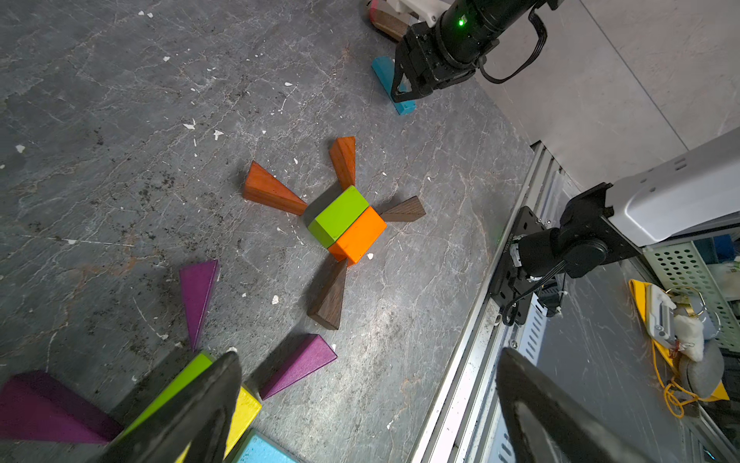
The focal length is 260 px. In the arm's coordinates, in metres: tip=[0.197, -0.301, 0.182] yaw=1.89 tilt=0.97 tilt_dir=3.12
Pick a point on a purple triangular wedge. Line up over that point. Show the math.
Purple triangular wedge: at (314, 354)
Spot straight below the gripper: (292, 355)
Gap right in the image ≈ 0.016 m
Gap up in the image ≈ 0.001 m
Image right, in the arm's axes = (cos(yaw), sin(yaw)) = (cos(1.89), sin(1.89)) = (-0.314, 0.949)
Image up, in the arm's axes = (-sin(yaw), cos(yaw)) = (-0.949, -0.314)
Move = gap right × image right + gap up × image up = 0.016 × (-0.314, 0.949) + 0.001 × (-0.949, -0.314) = (-0.006, 0.015) m
New position = tip + move = (0.197, -0.301) + (-0.006, 0.015) = (0.191, -0.286) m
Distance to move = √((-0.006)² + 0.015²) = 0.016 m
Lined up before the move (within 0.02 m)? 0.016 < 0.02, so yes
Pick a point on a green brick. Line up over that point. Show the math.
Green brick: at (332, 222)
Spot straight below the gripper: (292, 355)
Gap right in the image ≈ 0.025 m
Gap up in the image ≈ 0.113 m
Image right, in the arm's axes = (cos(yaw), sin(yaw)) = (cos(1.89), sin(1.89)) = (-0.314, 0.949)
Image up, in the arm's axes = (-sin(yaw), cos(yaw)) = (-0.949, -0.314)
Move = gap right × image right + gap up × image up = 0.025 × (-0.314, 0.949) + 0.113 × (-0.949, -0.314) = (-0.115, -0.012) m
New position = tip + move = (0.197, -0.301) + (-0.115, -0.012) = (0.082, -0.313) m
Distance to move = √((-0.115)² + (-0.012)²) = 0.116 m
Lined up before the move (within 0.02 m)? 0.116 ≥ 0.02, so no
